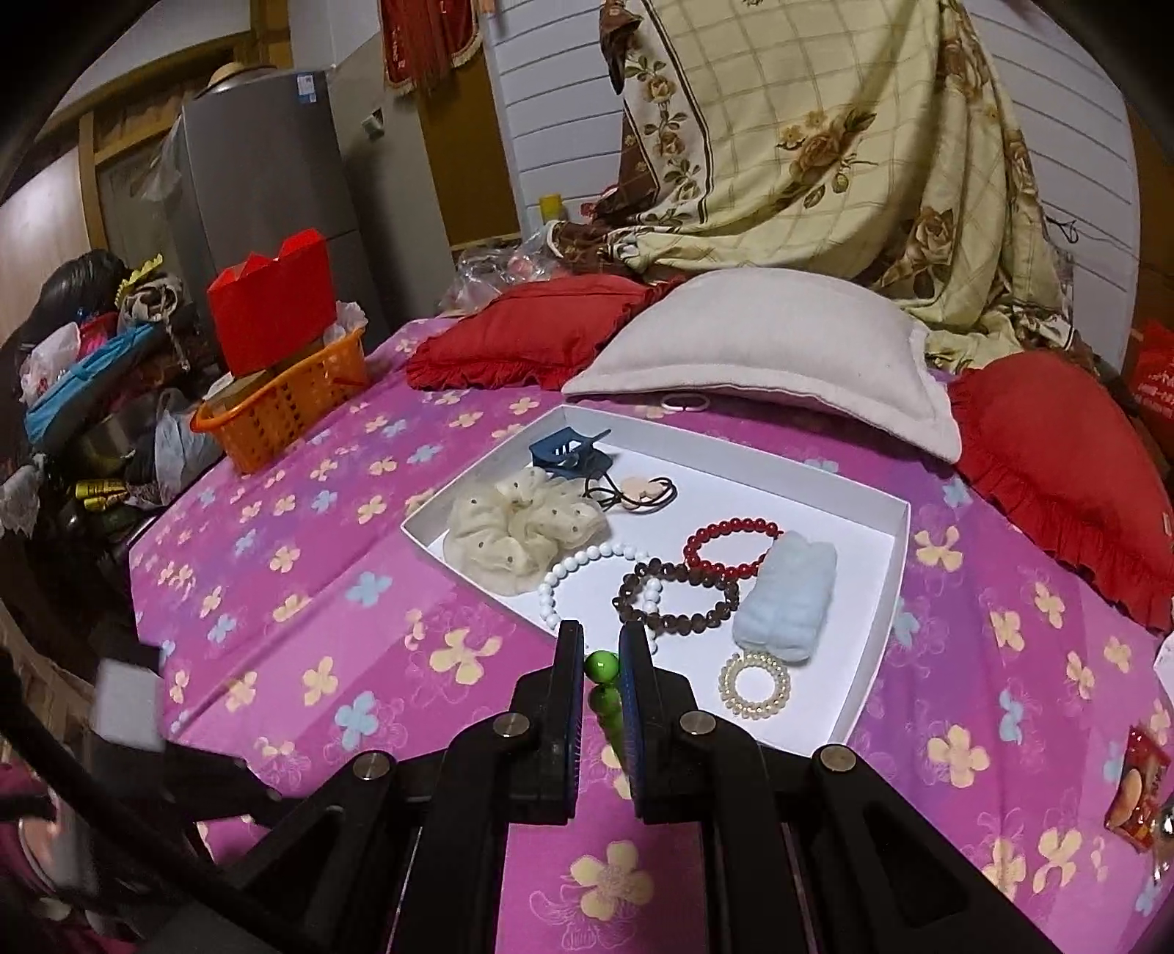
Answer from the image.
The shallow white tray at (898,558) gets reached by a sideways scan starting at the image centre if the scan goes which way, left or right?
Right.
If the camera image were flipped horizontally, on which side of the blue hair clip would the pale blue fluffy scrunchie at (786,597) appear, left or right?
Left.
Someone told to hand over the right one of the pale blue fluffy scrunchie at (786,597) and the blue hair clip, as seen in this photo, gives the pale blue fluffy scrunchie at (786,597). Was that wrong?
No.
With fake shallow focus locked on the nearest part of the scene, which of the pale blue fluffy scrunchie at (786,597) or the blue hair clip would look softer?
The blue hair clip.
